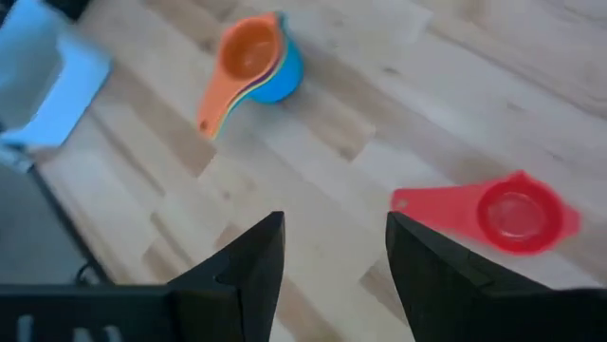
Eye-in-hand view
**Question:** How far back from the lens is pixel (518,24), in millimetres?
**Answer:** About 287 millimetres.

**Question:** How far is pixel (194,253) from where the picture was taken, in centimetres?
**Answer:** About 37.4 centimetres.

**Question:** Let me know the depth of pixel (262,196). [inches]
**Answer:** About 13.9 inches.

